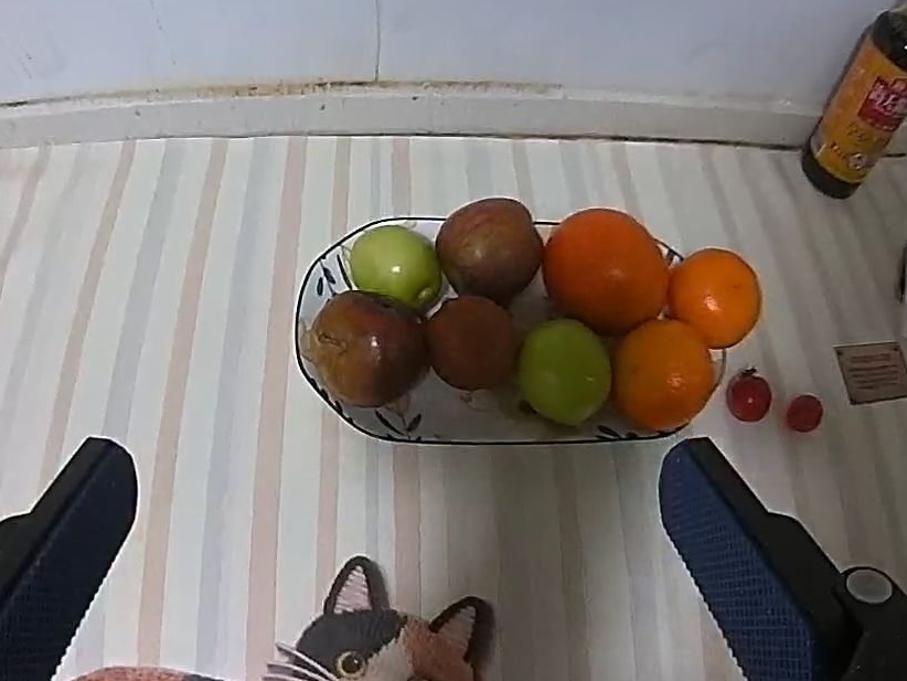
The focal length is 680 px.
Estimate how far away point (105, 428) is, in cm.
38.8
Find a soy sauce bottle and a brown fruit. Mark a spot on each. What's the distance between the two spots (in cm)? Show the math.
Soy sauce bottle: pixel (895, 60), depth ≈ 39.3 cm
Brown fruit: pixel (490, 244), depth ≈ 39.5 cm
Difference across the image ≈ 35.0 cm
Depth difference = 39.5 - 39.3 = 0.2 cm
Straight-line distance = √(difference across the image² + depth difference²) = √(35.0² + 0.2²) = 35.0 cm
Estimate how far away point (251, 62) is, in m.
0.486
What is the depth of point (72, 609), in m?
0.083
